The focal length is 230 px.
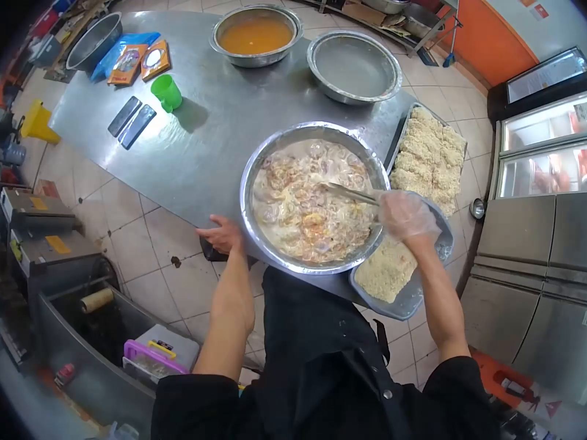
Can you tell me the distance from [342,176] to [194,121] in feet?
1.678

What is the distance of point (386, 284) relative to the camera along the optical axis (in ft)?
2.142

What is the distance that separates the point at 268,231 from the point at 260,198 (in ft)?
0.290

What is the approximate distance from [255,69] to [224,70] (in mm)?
115

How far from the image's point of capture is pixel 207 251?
0.961 metres

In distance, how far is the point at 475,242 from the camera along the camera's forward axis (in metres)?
1.596

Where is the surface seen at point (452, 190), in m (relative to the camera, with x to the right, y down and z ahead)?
(0.517, -0.103, 0.603)

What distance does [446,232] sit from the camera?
1.974 ft

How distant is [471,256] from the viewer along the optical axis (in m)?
1.607

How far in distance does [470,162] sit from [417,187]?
1962 mm

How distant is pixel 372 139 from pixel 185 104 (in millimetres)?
655

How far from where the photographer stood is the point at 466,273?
1.568 m

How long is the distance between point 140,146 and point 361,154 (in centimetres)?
73.1

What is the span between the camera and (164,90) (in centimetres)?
51.5

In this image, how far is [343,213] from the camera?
587mm

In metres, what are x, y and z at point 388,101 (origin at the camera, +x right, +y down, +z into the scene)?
(0.349, -0.456, 0.712)

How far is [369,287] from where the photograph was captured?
632 mm

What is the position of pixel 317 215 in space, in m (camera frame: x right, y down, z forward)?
(0.062, -0.011, 0.583)
